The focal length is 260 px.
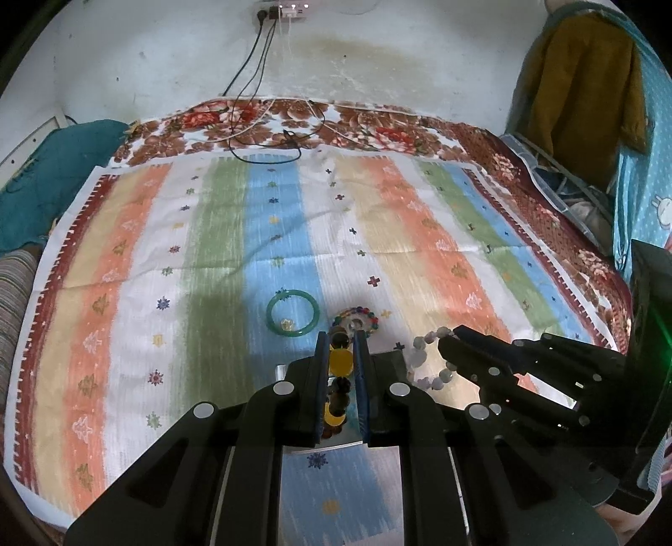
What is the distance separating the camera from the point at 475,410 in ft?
0.21

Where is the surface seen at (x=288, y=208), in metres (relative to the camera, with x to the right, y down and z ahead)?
(-0.103, -0.137, 0.494)

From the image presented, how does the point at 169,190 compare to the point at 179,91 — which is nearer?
the point at 169,190

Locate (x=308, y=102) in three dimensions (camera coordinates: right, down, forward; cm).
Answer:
(-11.3, -62.3, 76.4)

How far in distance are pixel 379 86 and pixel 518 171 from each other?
704mm

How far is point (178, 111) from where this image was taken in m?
0.66

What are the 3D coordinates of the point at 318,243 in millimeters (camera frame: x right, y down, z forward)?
(-37, -57, 439)

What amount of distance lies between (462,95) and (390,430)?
4.221ft

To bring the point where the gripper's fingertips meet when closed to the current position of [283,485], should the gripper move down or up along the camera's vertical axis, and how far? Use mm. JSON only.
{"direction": "down", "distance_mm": 187}

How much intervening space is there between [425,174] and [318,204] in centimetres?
38.8

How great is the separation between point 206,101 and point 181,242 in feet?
2.19

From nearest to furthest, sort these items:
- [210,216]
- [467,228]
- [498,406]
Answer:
[498,406], [210,216], [467,228]

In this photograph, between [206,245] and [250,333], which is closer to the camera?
[250,333]

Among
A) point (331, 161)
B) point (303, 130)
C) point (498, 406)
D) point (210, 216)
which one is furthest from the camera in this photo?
point (303, 130)

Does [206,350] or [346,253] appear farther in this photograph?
[346,253]

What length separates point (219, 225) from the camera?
1.417 ft

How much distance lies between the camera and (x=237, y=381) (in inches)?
10.81

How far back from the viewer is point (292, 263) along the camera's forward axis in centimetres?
40.5

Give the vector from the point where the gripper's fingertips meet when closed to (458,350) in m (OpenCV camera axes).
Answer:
(0.075, 0.011, 0.015)

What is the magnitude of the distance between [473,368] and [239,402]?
0.25 meters

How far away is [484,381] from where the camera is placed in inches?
4.48

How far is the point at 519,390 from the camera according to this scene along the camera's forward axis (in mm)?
97

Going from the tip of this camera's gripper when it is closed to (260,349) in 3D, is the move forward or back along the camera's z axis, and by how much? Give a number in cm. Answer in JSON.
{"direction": "forward", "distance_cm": 18.0}

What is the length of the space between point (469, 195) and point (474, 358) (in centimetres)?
70.5

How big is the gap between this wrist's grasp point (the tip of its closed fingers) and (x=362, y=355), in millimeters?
33

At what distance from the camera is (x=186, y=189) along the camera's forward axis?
19.02 inches

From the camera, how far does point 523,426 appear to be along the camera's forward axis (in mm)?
79
